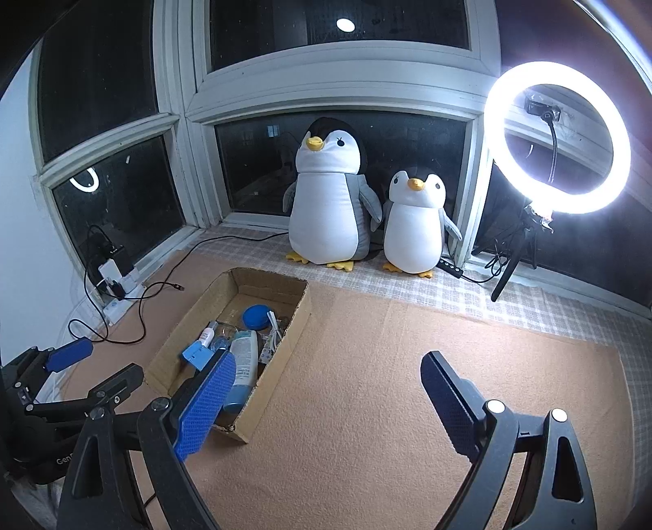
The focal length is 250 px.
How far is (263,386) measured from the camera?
0.276 m

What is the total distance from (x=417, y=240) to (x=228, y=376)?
0.410 m

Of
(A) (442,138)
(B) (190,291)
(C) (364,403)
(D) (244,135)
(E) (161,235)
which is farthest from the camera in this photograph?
(E) (161,235)

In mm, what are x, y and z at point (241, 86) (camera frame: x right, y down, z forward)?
(-191, -435, 405)

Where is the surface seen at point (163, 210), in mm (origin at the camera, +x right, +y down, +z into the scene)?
(-476, -209, 597)

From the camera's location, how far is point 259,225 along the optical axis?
684 mm

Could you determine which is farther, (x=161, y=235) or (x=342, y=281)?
(x=161, y=235)

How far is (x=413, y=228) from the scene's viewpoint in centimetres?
42.8

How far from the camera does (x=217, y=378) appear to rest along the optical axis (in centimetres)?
9.3

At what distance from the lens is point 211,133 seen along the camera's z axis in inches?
21.94

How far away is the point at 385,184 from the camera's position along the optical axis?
0.517 meters

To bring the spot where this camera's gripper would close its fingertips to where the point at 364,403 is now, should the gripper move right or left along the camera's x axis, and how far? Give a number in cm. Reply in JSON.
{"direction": "right", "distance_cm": 4.7}

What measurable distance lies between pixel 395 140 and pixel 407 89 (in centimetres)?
12.8

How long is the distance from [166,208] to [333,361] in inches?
25.04

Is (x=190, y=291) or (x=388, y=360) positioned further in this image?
(x=190, y=291)

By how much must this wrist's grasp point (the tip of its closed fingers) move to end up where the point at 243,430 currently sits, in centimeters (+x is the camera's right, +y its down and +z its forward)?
(-9.7, 13.1, 11.0)

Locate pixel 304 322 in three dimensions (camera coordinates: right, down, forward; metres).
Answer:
(-0.037, 0.062, 0.393)

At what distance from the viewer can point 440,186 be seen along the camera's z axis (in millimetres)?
389

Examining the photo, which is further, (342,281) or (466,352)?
(342,281)

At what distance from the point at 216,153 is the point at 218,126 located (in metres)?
0.082

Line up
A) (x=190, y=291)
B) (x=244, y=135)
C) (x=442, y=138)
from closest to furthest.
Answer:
1. (x=442, y=138)
2. (x=190, y=291)
3. (x=244, y=135)

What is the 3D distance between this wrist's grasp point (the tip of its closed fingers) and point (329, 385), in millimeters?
220

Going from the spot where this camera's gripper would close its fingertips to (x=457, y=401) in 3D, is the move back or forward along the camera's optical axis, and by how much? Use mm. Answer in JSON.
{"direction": "back", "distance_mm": 55}

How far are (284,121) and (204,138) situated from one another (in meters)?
0.243

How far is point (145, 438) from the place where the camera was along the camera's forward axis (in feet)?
0.164

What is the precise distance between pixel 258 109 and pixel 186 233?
0.422 metres

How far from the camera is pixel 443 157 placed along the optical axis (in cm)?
42.7
